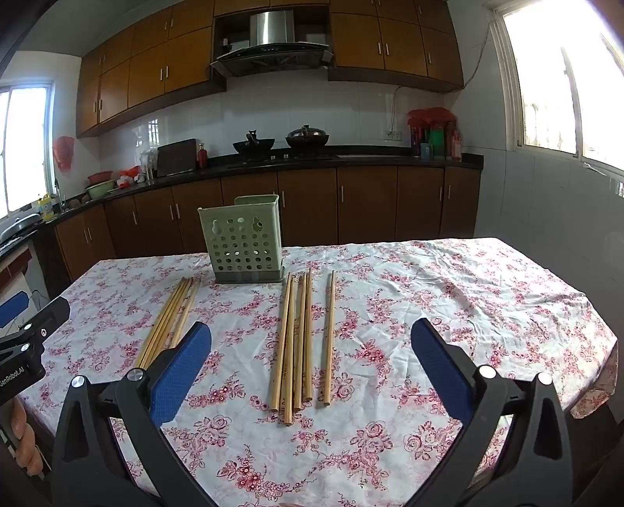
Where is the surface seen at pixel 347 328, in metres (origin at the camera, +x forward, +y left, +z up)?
(0.303, -0.047, -0.098)

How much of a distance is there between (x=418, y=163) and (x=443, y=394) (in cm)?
168.3

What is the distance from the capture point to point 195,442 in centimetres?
15.2

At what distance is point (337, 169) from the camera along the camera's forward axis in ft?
4.798

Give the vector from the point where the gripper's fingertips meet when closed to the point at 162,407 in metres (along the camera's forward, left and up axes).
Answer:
(-0.073, 0.051, -0.015)

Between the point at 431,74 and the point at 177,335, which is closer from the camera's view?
the point at 177,335

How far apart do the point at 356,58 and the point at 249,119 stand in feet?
3.356

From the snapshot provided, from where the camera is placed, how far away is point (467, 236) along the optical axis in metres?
1.686

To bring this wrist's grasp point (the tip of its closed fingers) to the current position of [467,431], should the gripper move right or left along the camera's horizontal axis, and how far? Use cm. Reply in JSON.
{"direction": "right", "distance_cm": 4.0}

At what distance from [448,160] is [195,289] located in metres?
1.845

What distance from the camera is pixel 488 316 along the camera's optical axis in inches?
11.08

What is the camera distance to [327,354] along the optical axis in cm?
26.3

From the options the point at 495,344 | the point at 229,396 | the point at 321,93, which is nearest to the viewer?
the point at 229,396

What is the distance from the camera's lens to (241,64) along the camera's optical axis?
1.359 meters

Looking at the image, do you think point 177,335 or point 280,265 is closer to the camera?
point 177,335

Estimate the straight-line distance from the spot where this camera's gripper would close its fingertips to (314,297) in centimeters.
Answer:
24.8

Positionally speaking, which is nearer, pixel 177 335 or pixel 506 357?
pixel 506 357

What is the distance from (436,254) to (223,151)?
1.958 m

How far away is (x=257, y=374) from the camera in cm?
23.9

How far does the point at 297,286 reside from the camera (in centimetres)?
40.6

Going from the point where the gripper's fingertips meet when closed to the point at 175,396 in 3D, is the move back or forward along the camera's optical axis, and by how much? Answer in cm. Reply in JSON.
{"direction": "back", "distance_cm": 6.3}

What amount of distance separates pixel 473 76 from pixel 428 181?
3.543 feet

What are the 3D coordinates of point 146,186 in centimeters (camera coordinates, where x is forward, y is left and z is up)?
(142.3, 121.4, 49.5)

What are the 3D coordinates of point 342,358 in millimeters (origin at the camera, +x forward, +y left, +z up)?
(257, -35, -121)

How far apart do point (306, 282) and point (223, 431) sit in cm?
27.9

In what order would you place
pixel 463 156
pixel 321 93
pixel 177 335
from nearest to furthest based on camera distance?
pixel 177 335 → pixel 463 156 → pixel 321 93

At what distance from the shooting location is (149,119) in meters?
1.681
